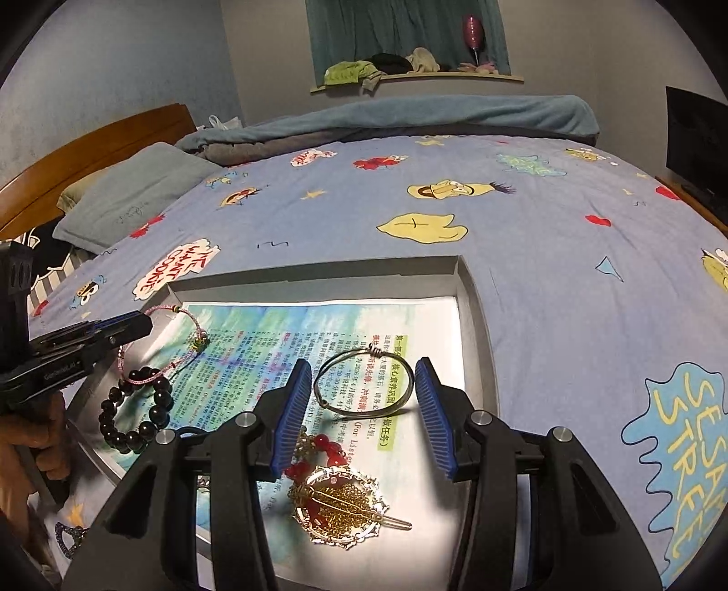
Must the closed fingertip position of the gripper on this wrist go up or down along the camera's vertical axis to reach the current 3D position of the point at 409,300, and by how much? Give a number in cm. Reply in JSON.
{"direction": "up", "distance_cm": 3.5}

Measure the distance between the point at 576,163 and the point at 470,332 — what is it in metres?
0.60

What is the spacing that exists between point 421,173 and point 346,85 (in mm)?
1839

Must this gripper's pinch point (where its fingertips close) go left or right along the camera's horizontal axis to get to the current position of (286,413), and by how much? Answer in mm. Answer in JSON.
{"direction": "left", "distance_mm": 25}

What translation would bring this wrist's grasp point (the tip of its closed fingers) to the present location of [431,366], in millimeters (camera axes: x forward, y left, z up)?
(-19, -28, 9)

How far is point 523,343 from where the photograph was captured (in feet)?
0.48

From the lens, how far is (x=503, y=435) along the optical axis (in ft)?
0.22

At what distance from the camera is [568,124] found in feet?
2.04

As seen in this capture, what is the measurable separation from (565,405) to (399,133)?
0.99m

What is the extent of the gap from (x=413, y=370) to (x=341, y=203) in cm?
31.9

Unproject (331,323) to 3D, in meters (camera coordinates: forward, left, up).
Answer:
(0.198, 0.020, -0.018)

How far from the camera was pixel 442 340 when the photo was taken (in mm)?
165

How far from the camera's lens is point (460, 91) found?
1.53 metres

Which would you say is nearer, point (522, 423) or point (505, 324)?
point (522, 423)

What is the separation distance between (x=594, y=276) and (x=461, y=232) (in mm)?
140

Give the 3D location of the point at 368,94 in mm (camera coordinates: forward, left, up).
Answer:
(1691, -61, 1533)

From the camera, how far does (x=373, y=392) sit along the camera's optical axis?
0.15 meters

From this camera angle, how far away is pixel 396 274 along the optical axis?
0.632ft

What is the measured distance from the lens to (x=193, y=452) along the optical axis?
6.5 centimetres

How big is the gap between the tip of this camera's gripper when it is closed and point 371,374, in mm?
30

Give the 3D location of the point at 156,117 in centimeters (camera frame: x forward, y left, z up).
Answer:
(102.7, 118.2, 105.2)

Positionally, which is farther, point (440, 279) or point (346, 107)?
point (346, 107)

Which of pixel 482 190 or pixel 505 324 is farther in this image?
pixel 482 190

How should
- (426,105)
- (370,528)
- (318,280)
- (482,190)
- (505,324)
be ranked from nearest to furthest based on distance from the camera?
(370,528) → (505,324) → (318,280) → (482,190) → (426,105)

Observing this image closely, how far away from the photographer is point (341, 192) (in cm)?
45.5

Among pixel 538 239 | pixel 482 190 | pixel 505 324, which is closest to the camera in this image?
pixel 505 324

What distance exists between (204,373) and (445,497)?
180 millimetres
